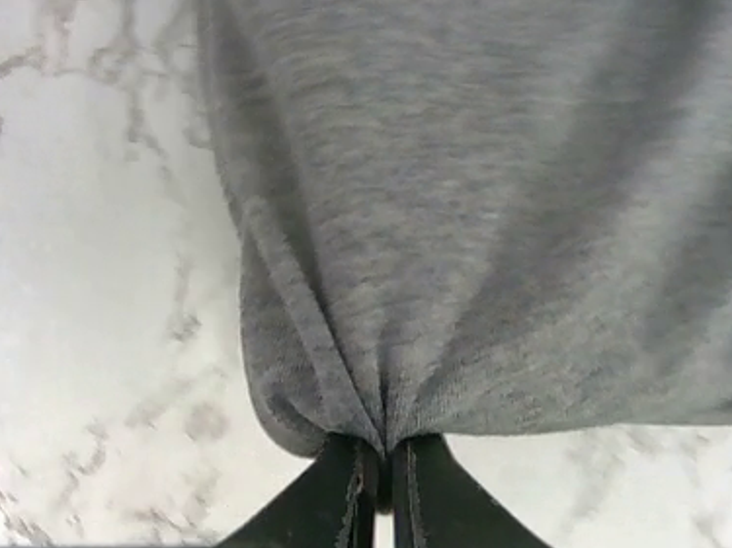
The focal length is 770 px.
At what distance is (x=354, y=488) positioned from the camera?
95mm

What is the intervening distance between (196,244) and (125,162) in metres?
0.029

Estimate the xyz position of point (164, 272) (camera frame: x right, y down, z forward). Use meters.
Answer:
(-0.058, 0.000, 0.222)

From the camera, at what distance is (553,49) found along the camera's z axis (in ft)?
0.673

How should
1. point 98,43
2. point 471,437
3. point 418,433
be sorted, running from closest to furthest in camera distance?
1. point 418,433
2. point 98,43
3. point 471,437

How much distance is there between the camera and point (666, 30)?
0.716ft

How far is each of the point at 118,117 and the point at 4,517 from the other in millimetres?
119

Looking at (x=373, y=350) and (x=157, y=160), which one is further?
(x=157, y=160)

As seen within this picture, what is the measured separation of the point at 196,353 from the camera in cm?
22.8

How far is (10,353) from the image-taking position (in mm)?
213

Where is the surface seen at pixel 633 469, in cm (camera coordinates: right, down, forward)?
(10.3, 7.5, 28.5)

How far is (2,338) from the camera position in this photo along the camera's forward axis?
212 millimetres

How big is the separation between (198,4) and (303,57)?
47 millimetres

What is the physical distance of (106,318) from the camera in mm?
219

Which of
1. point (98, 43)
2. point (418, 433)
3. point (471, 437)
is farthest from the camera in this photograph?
point (471, 437)

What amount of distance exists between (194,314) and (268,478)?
5.8 cm

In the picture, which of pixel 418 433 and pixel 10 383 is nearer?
pixel 418 433

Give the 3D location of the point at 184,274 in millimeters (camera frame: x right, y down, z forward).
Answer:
(-52, 0, 224)

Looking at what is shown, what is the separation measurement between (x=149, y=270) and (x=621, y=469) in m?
0.187

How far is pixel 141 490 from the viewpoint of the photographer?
0.229 meters

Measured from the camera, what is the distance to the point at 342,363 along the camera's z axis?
13.0 centimetres
